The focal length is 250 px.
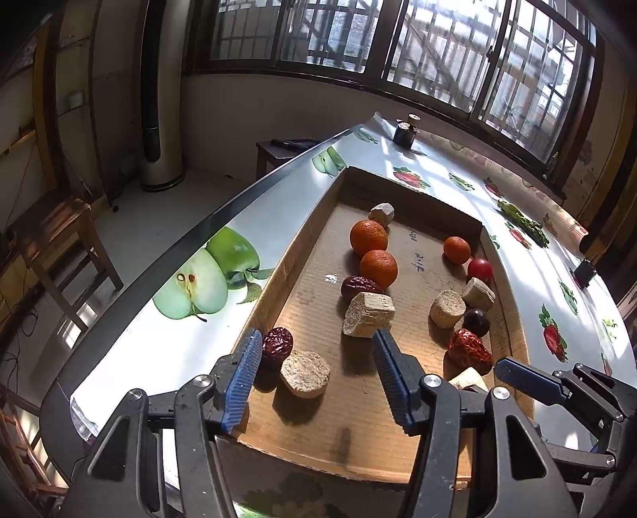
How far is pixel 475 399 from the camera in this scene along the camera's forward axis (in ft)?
0.221

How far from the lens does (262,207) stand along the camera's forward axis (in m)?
0.218

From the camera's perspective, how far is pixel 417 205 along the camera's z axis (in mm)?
288

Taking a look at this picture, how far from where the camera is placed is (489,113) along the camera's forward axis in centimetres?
92.7

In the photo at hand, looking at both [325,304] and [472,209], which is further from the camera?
[472,209]

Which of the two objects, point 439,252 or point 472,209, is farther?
point 472,209

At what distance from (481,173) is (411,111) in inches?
27.22

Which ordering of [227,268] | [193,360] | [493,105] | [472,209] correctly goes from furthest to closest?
[493,105], [472,209], [227,268], [193,360]

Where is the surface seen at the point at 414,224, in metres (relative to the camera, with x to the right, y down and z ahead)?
(0.122, -0.055, 0.288)

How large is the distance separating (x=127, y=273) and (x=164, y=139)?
960mm

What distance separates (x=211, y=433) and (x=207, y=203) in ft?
5.402

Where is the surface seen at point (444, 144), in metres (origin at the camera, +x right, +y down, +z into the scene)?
(0.386, -0.374, 0.599)

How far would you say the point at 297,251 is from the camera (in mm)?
181

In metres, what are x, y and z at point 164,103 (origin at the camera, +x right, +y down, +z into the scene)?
(-1.002, -1.080, 1.097)

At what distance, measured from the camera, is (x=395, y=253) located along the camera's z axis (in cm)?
23.9

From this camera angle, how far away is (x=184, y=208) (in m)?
1.399

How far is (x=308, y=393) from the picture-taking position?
12.2cm

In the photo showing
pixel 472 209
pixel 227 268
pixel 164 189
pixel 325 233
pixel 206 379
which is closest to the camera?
pixel 206 379

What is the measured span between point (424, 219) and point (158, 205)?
1.687 meters

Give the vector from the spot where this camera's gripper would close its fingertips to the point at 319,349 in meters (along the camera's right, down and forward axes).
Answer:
(0.002, 0.019, 0.026)

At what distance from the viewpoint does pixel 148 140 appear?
47.25 inches

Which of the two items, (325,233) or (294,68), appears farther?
(294,68)

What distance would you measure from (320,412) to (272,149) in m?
1.197

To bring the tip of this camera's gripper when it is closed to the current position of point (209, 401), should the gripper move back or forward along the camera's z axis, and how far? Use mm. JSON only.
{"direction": "back", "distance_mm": 61}

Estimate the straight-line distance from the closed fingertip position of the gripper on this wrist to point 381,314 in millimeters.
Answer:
44

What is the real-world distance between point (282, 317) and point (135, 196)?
192.9 centimetres

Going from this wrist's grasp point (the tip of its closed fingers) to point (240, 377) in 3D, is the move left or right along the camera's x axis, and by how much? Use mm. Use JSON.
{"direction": "left", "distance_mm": 29}
